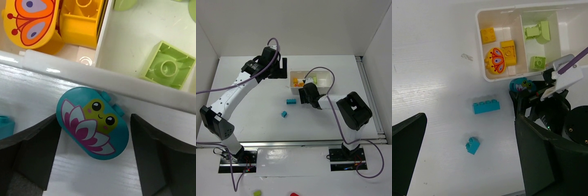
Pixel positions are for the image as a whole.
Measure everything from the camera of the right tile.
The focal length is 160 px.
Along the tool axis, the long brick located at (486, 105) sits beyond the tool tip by 15.0 cm.
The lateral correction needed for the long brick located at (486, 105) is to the right.
